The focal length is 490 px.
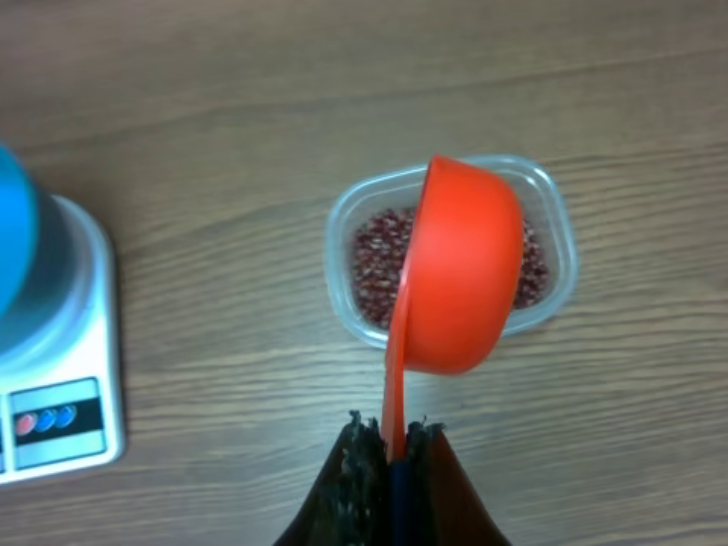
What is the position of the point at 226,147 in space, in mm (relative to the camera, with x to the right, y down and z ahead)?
(-117, -108, 435)

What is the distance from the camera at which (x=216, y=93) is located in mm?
449

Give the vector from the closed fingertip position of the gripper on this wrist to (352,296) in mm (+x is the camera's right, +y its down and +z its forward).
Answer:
(-15, -19, 228)

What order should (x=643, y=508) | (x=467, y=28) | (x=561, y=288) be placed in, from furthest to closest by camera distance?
(x=467, y=28) > (x=643, y=508) > (x=561, y=288)

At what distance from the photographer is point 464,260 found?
4.57 inches

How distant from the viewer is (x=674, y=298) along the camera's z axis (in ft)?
1.180

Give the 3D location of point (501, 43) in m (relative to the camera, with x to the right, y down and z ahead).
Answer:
(0.124, -0.206, 0.430)

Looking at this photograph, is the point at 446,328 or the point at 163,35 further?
the point at 163,35

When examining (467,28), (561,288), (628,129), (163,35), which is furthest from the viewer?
(163,35)

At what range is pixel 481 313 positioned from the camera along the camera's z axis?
11.9 cm

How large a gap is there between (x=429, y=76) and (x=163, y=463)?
0.380 meters

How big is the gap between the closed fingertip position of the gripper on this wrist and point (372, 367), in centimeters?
28.4

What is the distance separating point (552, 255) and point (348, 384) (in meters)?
0.177

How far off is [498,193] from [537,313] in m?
0.194

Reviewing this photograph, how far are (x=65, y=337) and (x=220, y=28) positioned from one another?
11.80 inches

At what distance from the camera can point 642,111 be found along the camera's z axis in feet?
1.308

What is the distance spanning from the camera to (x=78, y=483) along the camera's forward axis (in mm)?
383

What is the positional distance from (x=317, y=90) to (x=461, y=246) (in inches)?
14.29

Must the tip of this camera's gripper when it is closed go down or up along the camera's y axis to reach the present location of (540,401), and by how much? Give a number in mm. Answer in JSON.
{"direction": "down", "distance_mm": 61}

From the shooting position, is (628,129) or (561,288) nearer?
(561,288)

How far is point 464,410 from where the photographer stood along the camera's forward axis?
360 millimetres

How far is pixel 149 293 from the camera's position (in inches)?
16.19

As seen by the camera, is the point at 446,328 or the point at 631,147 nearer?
the point at 446,328

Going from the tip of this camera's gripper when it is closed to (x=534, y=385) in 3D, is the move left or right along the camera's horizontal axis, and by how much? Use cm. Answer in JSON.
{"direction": "right", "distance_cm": 11.9}

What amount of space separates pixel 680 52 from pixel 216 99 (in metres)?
0.414

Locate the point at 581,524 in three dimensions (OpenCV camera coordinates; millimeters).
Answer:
(154, 177, 333)

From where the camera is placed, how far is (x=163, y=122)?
1.470ft
